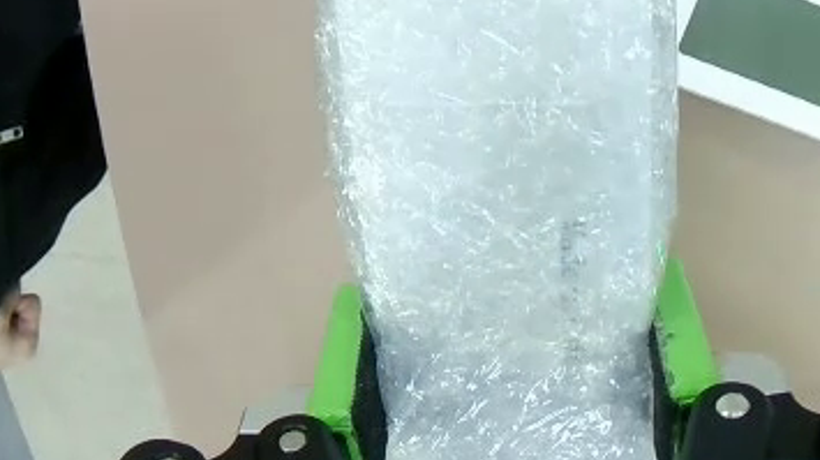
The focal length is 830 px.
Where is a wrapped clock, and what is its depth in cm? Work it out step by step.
Pixel: (504, 211)
Edges: (328, 119), (677, 111)
Apparent size = √((677 - 328)² + (119 - 111)²) = 349 px
True size ≈ 5.2 cm
Distance from the camera = focal length × true size / apparent size = 830 × 5.2 / 349 = 12.4 cm
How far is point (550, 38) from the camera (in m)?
0.116
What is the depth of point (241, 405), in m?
0.432
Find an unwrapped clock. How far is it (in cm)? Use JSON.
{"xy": [807, 40], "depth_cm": 33.9}
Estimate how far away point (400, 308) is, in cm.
13.3
